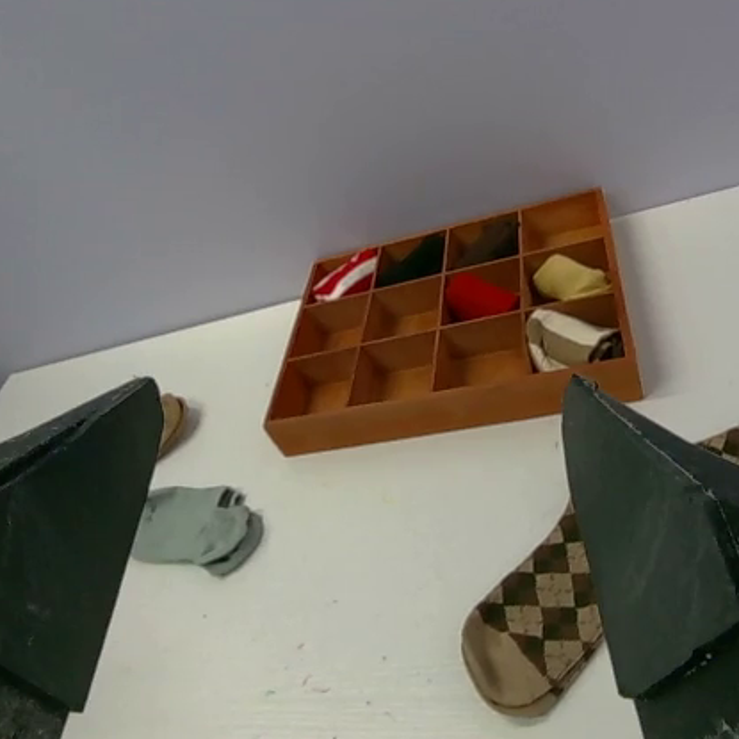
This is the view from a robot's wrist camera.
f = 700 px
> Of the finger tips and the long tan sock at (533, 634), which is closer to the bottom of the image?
The long tan sock at (533, 634)
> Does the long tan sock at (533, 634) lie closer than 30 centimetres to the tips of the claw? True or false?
False
